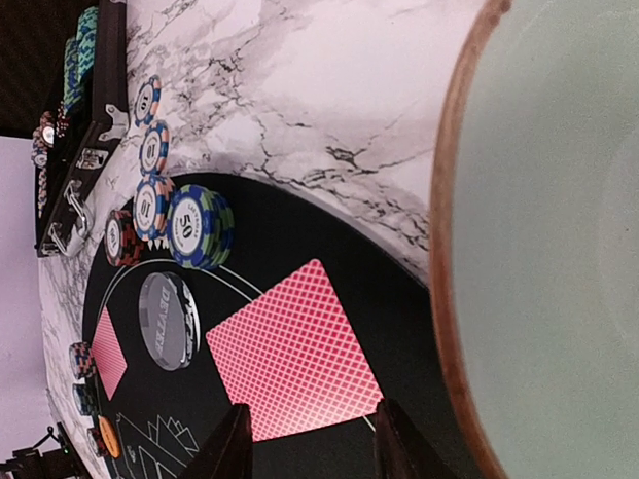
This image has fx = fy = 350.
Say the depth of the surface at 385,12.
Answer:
roughly 12.0 cm
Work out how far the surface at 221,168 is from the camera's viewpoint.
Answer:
roughly 17.6 cm
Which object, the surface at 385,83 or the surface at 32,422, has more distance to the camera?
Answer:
the surface at 32,422
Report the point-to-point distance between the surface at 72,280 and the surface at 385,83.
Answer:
roughly 42.2 cm
